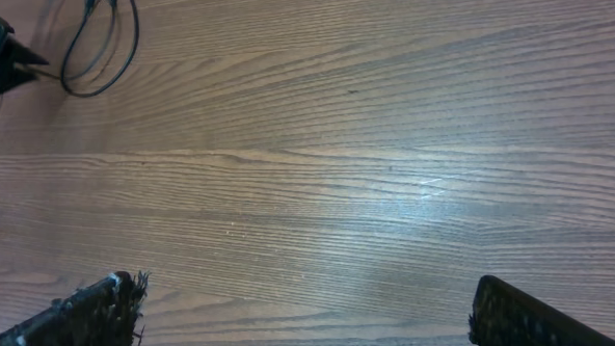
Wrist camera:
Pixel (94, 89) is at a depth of 48 cm.
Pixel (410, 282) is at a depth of 31 cm.
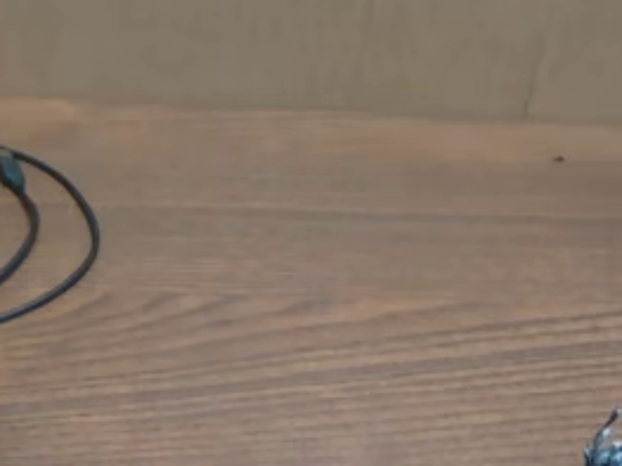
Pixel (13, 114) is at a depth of 56 cm.
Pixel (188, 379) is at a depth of 35 cm.
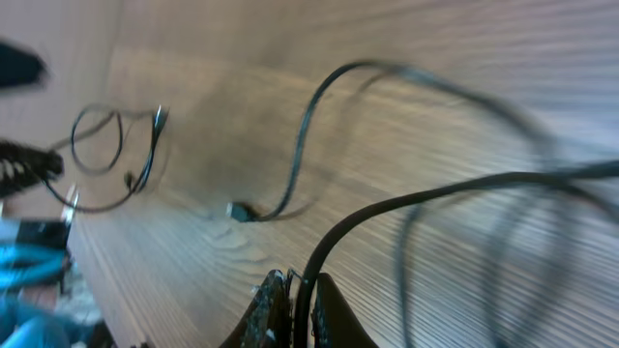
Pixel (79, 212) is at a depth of 62 cm.
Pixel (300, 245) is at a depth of 26 cm.
